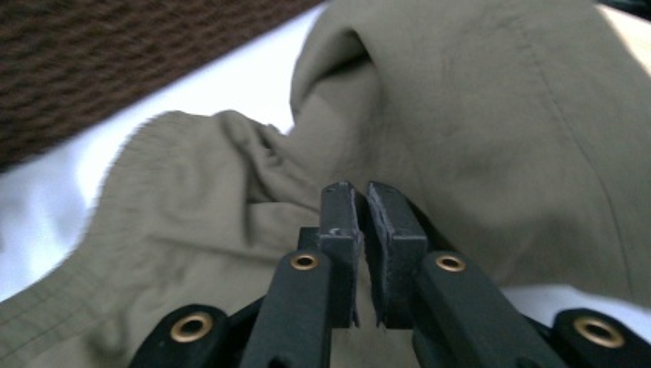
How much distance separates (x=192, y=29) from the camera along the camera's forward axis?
0.255 metres

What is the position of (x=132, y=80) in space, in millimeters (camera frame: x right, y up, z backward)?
(-146, 79, -253)

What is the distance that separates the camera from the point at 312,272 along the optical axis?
67 millimetres

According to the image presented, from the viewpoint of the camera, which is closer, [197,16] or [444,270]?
[444,270]

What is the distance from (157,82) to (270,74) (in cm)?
9.1

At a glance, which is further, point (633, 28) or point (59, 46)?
point (633, 28)

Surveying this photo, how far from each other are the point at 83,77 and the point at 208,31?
0.309 ft

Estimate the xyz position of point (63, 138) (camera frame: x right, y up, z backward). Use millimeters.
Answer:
(-197, 34, -250)

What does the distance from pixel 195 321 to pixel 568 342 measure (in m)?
0.063

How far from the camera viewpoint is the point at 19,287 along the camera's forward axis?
0.196 meters

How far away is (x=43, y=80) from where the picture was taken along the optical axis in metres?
0.220

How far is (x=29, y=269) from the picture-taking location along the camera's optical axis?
0.662 feet

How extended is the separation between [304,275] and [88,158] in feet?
0.815

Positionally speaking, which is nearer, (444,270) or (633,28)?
(444,270)

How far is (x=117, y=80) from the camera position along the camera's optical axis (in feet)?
0.808

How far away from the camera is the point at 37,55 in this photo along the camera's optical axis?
211 mm

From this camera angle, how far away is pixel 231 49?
0.929ft
